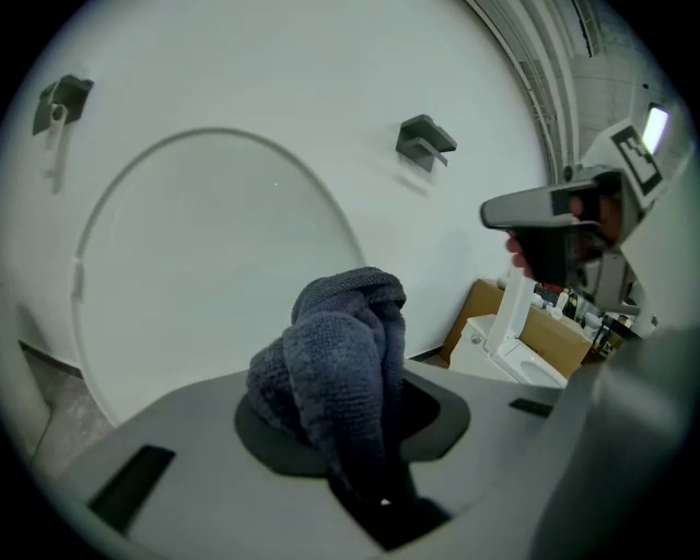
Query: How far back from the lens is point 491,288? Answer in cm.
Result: Somewhere near 83.6 centimeters.
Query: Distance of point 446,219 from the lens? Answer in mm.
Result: It's roughly 603 millimeters from the lens.
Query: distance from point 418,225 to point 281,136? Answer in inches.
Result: Straight line: 19.6 inches.
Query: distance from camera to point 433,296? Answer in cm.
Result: Depth: 77.2 centimeters.
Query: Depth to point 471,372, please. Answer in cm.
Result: Close to 57.8 centimeters.
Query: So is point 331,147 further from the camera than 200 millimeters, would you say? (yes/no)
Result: yes
